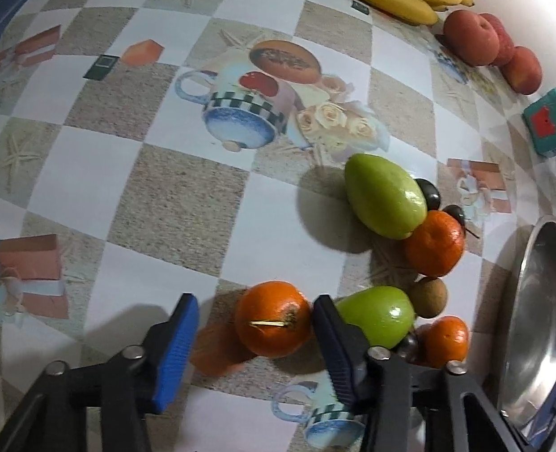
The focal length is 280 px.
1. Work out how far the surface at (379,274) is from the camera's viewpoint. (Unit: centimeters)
~16.0 centimeters
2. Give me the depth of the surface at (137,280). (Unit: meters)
~0.129 meters
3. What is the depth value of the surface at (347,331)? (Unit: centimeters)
~9.2 centimeters
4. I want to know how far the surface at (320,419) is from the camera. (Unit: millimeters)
~136 millimeters
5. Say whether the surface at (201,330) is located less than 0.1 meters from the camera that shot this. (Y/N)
N
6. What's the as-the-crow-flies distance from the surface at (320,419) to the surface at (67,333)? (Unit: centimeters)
~15.8 centimeters
